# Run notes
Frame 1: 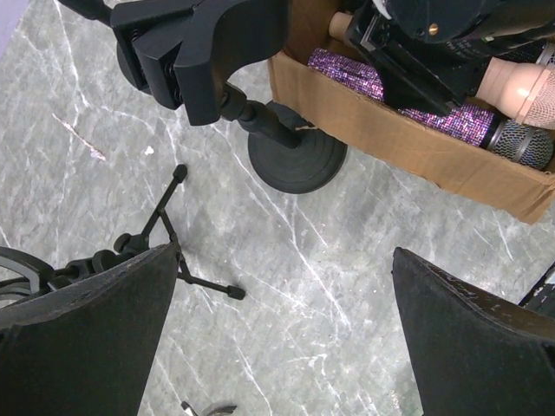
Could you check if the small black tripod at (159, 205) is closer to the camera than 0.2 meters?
No.
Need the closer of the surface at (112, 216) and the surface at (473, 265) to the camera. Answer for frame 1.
It's the surface at (473, 265).
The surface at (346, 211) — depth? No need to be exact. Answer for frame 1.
That's 0.40 meters.
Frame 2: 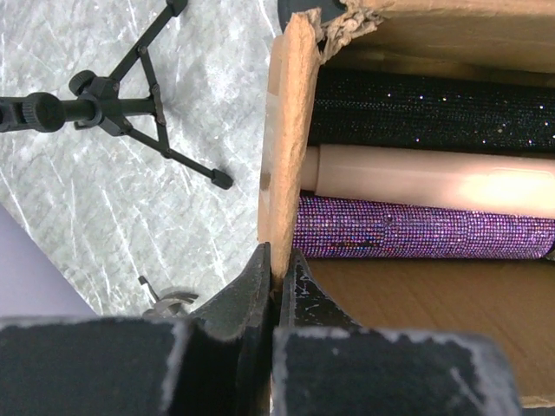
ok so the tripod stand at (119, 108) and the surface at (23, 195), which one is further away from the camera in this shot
The surface at (23, 195) is the farther one.
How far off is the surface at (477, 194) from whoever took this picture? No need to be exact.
Roughly 0.20 meters from the viewpoint.
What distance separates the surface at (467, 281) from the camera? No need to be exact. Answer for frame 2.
It's roughly 0.22 meters from the lens.
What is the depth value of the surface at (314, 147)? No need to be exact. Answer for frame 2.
It's 0.21 meters away.
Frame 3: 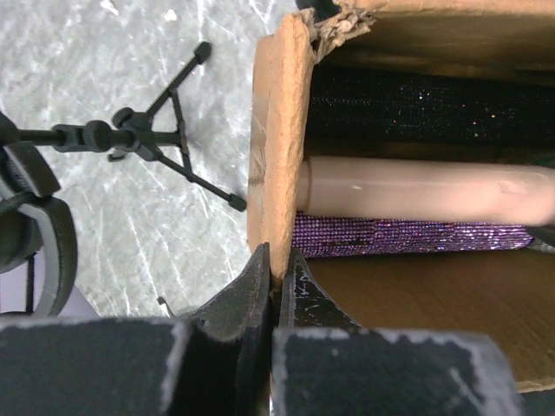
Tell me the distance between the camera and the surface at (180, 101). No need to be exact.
0.40 meters or so.
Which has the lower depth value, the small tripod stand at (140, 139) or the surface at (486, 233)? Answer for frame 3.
Going with the surface at (486, 233).
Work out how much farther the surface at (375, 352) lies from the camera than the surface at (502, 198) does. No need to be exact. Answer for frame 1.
My estimate is 0.13 meters.
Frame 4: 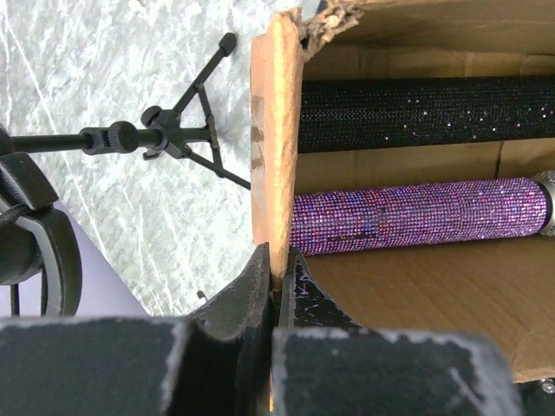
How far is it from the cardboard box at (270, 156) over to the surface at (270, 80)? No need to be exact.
Roughly 0.02 meters.
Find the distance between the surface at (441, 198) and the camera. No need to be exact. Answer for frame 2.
Close to 0.20 meters.
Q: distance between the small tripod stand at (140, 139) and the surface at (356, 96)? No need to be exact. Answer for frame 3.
They're about 0.20 meters apart.
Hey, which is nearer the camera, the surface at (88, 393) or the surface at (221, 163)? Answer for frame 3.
Closer: the surface at (88, 393)
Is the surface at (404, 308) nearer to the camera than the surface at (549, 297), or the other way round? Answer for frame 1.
Pretty sure it's the surface at (404, 308).
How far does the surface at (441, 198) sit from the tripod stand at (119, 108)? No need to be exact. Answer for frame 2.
Best guess: 0.23 meters.
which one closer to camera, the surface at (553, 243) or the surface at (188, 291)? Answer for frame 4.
Should be the surface at (553, 243).
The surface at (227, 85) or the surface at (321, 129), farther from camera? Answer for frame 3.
It would be the surface at (227, 85).
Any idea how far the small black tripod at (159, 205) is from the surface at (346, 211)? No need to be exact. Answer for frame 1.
Approximately 0.20 meters.
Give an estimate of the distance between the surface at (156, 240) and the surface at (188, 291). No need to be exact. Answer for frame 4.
The distance is about 0.07 meters.
